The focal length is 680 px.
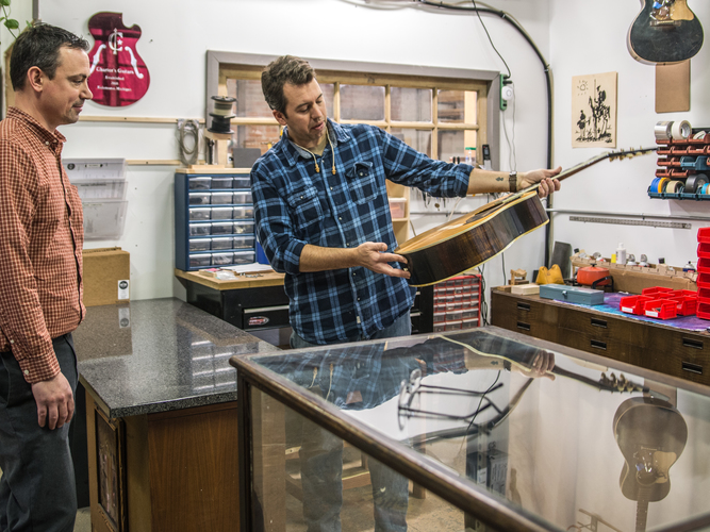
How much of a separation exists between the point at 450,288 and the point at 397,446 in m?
3.90

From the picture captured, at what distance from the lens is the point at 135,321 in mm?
3403

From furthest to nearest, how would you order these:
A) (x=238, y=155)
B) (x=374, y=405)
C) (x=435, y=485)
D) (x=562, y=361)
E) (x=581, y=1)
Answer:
(x=581, y=1) → (x=238, y=155) → (x=562, y=361) → (x=374, y=405) → (x=435, y=485)

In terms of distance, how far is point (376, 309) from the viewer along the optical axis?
214 cm

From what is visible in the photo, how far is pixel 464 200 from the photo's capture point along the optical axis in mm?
5158

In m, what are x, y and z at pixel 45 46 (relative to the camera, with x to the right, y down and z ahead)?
(-0.81, -0.57, 1.78)

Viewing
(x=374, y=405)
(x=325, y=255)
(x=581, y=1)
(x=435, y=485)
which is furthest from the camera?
(x=581, y=1)

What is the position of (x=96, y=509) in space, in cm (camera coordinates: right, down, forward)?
(-101, 95, 268)

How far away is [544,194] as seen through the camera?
6.79 ft

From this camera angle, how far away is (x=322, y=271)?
215 cm

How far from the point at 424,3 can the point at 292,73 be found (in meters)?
3.13

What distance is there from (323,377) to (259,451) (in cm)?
26

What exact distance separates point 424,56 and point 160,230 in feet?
7.36

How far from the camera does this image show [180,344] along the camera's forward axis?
288 centimetres

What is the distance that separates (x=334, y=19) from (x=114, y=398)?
327 cm

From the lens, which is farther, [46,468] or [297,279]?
[297,279]

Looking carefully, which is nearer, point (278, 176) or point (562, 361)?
point (562, 361)

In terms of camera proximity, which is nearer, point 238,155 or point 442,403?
point 442,403

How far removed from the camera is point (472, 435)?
1269 mm

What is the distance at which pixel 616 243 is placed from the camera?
4.71m

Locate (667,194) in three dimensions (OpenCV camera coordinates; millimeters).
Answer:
(1862, -428, 4066)

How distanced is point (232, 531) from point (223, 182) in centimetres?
228

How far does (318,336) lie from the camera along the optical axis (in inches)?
84.7
